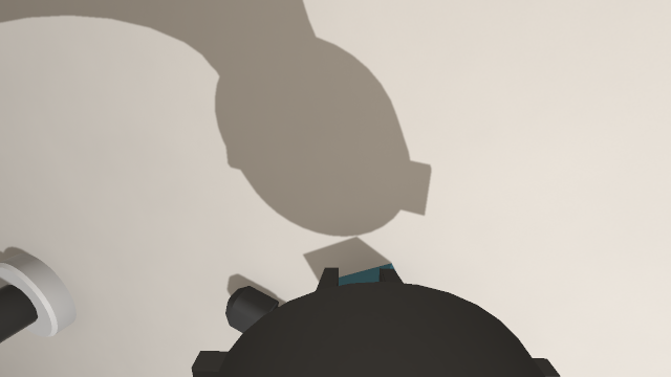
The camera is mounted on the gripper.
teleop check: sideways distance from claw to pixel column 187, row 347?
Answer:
Left: 14.1cm
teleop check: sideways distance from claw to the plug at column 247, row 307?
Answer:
Left: 6.6cm
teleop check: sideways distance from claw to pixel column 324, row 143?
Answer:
Left: 1.6cm
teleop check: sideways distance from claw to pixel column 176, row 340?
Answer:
Left: 15.1cm
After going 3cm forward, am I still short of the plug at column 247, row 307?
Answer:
Yes
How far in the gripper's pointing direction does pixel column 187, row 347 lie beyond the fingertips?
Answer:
9.1cm
